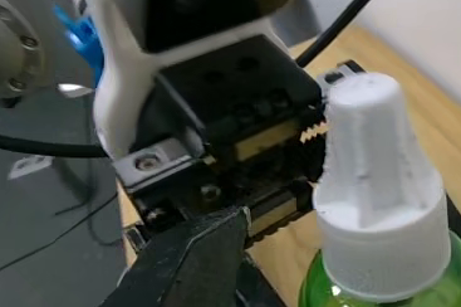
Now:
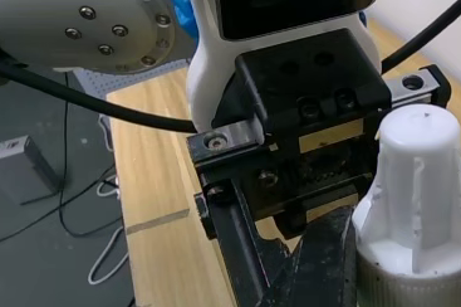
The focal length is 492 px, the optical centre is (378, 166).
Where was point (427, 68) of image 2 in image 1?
moved
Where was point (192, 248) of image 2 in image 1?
hidden
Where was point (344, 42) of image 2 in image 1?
moved
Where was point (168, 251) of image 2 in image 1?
hidden
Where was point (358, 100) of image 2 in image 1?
moved
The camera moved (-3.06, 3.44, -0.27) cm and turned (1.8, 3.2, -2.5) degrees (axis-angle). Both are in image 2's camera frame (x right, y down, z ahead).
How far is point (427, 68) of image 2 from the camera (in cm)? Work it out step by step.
Same point in image 1: it moved, so can't triangulate
Depth by eye ≈ 15.7 cm
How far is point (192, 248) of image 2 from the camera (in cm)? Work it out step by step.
Same point in image 1: hidden, so can't triangulate
Depth by eye ≈ 36.3 cm
